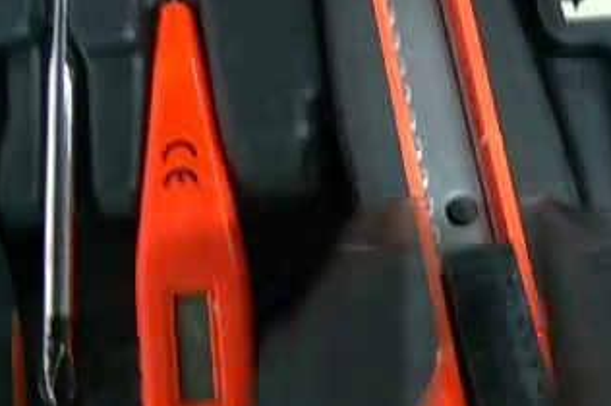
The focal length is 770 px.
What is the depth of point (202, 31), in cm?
13.6
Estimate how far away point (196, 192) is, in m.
0.125
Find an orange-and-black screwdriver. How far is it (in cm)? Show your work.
Pixel: (196, 350)
Opposite edges: (137, 281), (246, 276)
Size in the image = √((246 - 137)² + (281 - 276)²) = 109 px
Actual size ≈ 1.7 cm
Depth = focal length × actual size / size in the image = 770 × 1.7 / 109 = 12.0 cm
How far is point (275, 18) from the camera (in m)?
0.136
